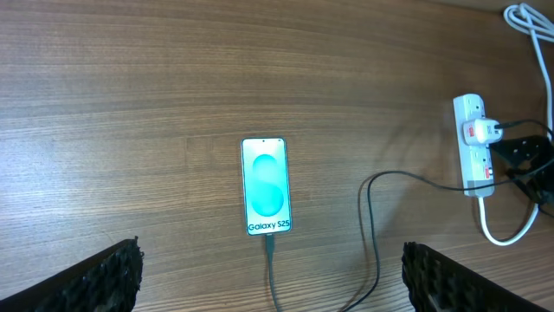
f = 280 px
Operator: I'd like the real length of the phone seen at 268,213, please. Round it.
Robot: 14 centimeters
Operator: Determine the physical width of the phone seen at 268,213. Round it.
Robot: 7 centimeters
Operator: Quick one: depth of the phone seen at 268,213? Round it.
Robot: 43 centimeters
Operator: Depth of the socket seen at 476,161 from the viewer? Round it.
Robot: 55 centimeters
